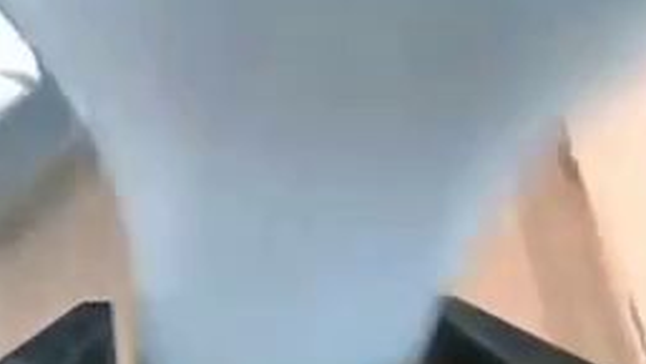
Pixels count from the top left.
What's the camera's distance to the surface at x=388, y=282?
around 9.6 cm
What's the camera's distance to the surface at x=18, y=357?
around 8.1 cm
What's the camera's distance to the surface at x=418, y=96?
around 8.8 cm
What's the camera's distance to the surface at x=86, y=202?
around 14.4 cm
What's the camera's distance to the surface at x=574, y=187?
around 18.2 cm
What's the camera's distance to the surface at x=491, y=305?
around 16.2 cm
What's the camera's distance to the surface at x=38, y=242?
around 13.8 cm
How long would a straight line from the surface at x=491, y=305 to the surface at x=388, y=282 be?
around 7.1 cm
